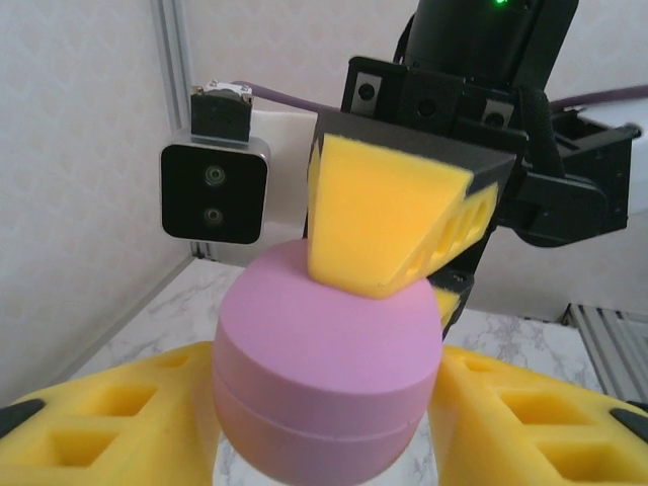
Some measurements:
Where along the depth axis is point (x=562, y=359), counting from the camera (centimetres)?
58.4
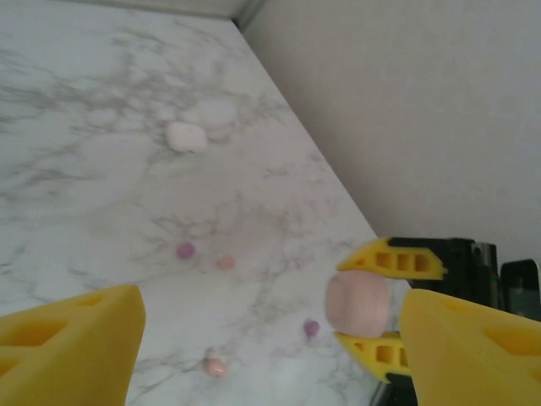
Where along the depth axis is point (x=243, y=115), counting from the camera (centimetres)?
59.1
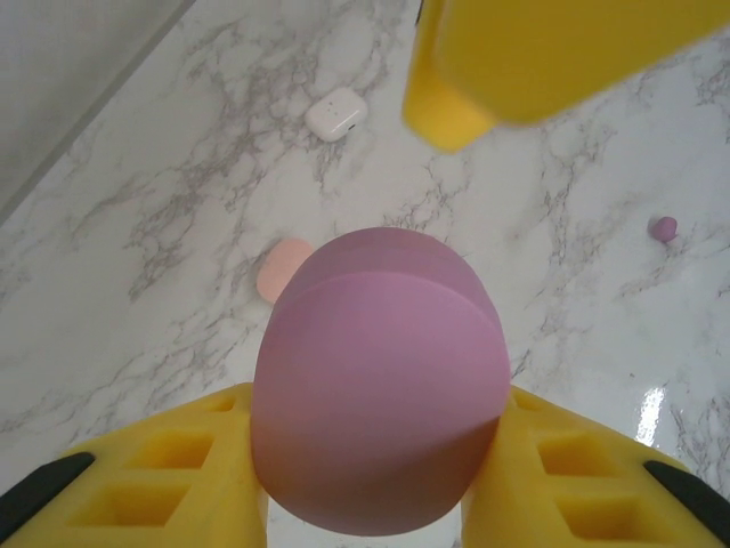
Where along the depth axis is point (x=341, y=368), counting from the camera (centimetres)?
6.5
